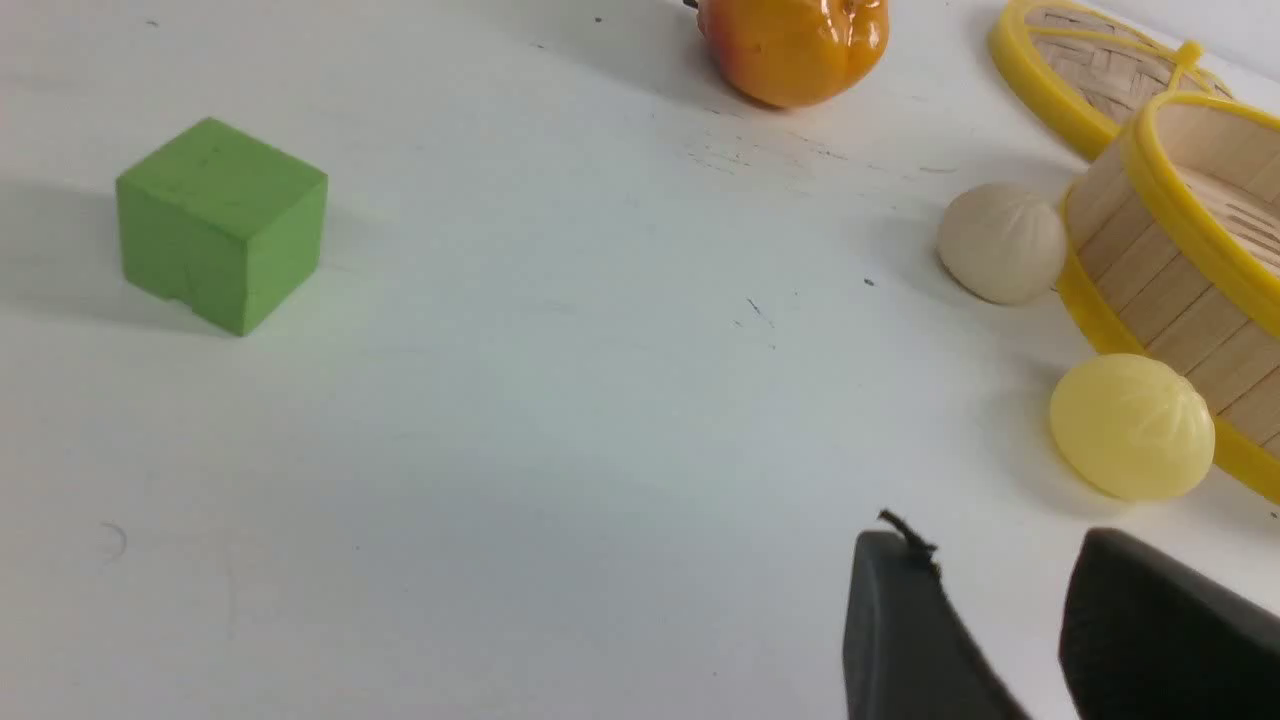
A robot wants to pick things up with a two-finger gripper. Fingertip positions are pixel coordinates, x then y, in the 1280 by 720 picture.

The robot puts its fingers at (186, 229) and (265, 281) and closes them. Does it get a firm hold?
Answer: No

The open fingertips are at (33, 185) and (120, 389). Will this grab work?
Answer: No

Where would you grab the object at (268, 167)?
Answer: [[42, 298], [370, 218]]

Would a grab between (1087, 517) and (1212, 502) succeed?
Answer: No

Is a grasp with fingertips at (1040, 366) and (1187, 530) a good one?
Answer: Yes

